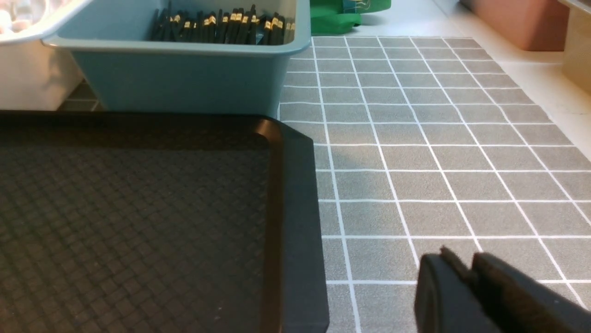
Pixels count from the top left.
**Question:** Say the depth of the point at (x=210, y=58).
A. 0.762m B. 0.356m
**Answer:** B

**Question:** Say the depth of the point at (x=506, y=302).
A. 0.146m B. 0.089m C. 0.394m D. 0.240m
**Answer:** B

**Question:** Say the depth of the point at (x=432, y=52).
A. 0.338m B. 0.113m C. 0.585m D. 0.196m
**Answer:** C

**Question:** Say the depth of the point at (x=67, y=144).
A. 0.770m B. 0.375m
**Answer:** B

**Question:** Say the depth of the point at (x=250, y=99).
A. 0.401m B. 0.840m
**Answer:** A

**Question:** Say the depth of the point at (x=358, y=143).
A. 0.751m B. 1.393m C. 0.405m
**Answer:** C

